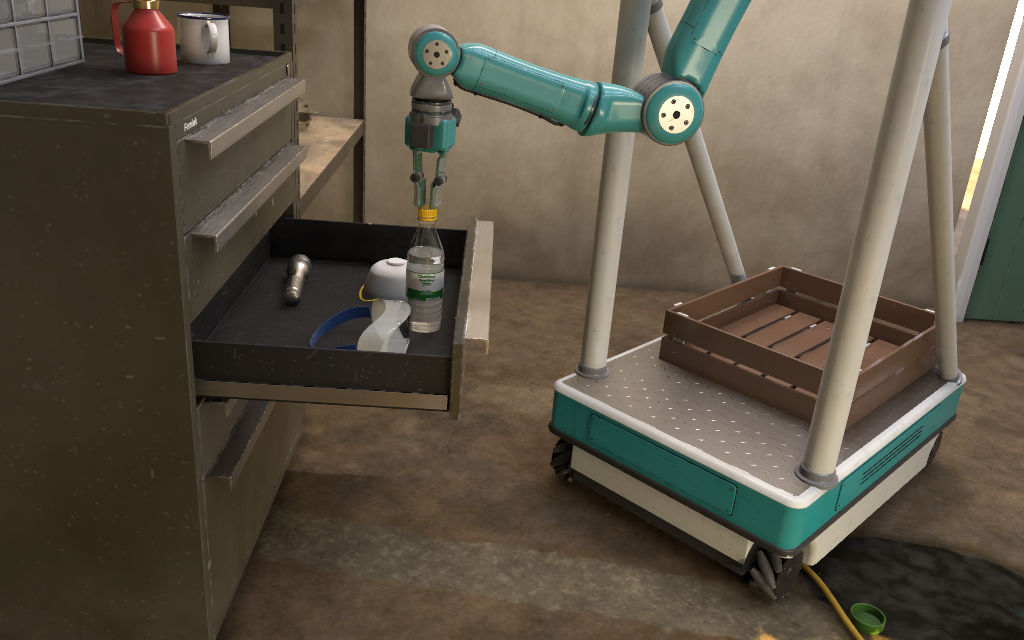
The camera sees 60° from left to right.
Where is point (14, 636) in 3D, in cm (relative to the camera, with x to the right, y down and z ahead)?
(-78.4, 49.9, 139.2)

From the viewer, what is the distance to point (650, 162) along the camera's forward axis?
9.556 feet

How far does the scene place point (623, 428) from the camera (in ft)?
5.667

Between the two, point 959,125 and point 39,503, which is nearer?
point 39,503

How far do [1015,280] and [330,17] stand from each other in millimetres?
2408

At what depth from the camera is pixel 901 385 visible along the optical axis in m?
1.911

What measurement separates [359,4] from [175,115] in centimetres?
170.5

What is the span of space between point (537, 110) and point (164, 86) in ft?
1.852

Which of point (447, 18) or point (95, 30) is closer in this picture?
point (95, 30)

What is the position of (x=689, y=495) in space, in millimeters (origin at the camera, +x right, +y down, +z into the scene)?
(332, 328, 1650)

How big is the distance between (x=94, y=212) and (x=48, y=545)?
541mm

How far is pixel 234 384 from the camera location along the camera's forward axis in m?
1.256

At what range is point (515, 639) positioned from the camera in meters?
1.480

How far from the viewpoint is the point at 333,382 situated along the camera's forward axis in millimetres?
1261

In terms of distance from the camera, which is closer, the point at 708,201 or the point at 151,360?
the point at 151,360

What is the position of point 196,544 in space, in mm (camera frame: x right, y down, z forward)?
(-474, 337, 1325)

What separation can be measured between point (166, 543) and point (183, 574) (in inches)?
2.37

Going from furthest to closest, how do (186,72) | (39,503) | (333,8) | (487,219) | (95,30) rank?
(487,219), (333,8), (95,30), (186,72), (39,503)

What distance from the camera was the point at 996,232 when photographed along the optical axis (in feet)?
9.533

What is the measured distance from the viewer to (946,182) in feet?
4.963

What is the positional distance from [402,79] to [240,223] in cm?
163.0

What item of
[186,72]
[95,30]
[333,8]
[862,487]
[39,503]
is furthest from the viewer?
[333,8]

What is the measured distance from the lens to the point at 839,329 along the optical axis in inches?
56.96
